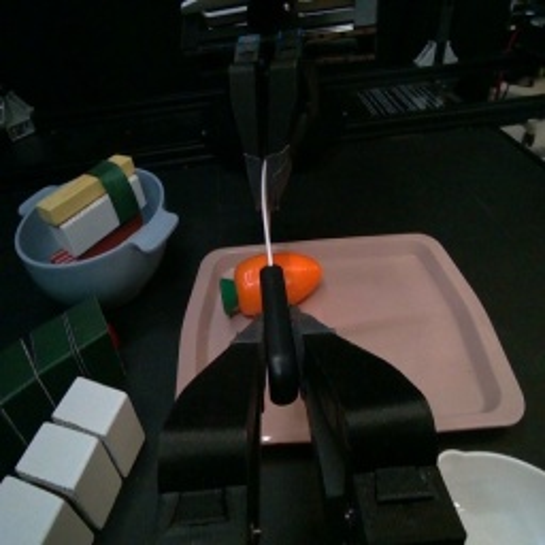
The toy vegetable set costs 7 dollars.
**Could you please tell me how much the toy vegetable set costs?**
The toy vegetable set costs 7 dollars.

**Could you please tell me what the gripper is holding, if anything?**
The gripper is holding a knife with a black handle.

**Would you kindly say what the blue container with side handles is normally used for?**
Holding food or small items

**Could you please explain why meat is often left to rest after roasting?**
Resting lets the juices settle back into the meat so it stays moist when cut.

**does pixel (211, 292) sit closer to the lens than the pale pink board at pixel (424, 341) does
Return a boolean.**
False

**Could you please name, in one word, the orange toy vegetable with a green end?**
Carrot

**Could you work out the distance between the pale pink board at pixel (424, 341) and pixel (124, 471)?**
228 mm.

